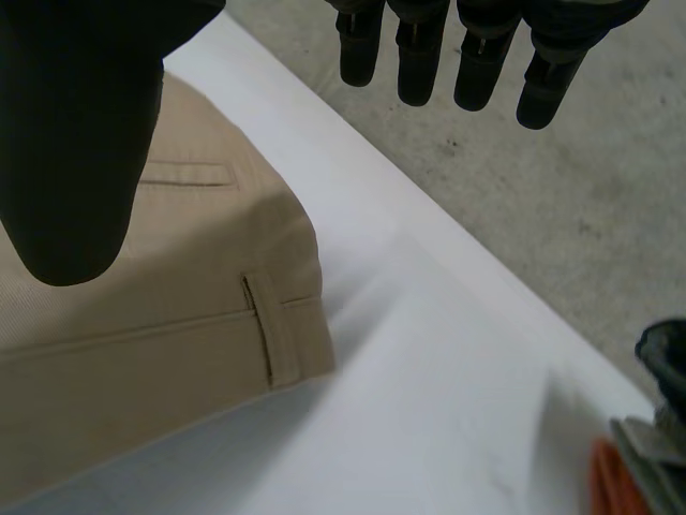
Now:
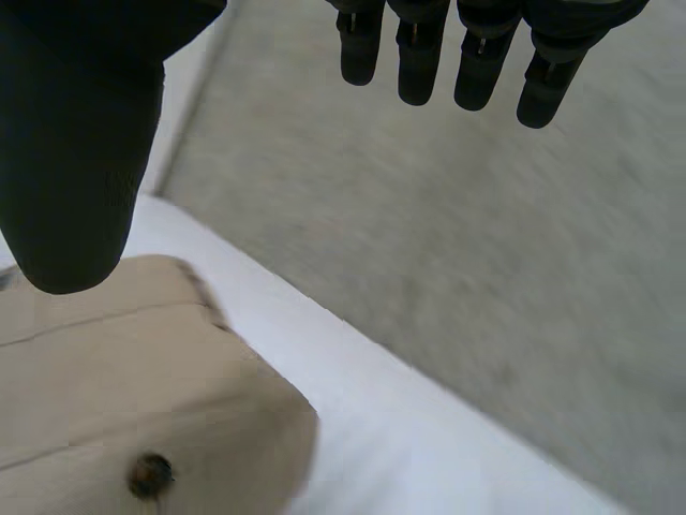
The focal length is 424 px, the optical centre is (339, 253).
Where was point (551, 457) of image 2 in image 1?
[473, 234]
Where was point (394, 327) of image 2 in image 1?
[347, 87]
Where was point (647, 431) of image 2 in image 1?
[570, 218]
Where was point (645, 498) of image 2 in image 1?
[545, 276]
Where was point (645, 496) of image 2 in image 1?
[546, 274]
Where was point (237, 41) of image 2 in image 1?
out of view
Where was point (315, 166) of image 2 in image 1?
out of view
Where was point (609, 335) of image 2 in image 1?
[568, 117]
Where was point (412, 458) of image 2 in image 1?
[325, 190]
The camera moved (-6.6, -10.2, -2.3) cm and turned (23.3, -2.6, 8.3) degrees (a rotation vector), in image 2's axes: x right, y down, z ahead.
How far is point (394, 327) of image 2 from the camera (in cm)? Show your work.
Same point in image 1: (347, 87)
Lens distortion: small
With the camera's turn undone = (347, 87) rotated by (-23.3, 2.6, -8.3) degrees = (355, 266)
Shift in y = 266 - 327 = -61 px
Pixels from centre = 266 - 253 = 13 px
Depth = (focal length * move down - pixels from centre * move ahead) / shift = (424 * (-10.2) - 13 * (-2.3)) / (-61) = (-4324.8 - (-29.9)) / (-61) = -4294.9 / (-61) = 70.4 cm
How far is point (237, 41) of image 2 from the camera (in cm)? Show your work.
Same point in image 1: out of view, so can't triangulate
Estimated depth ≈ 85.4 cm
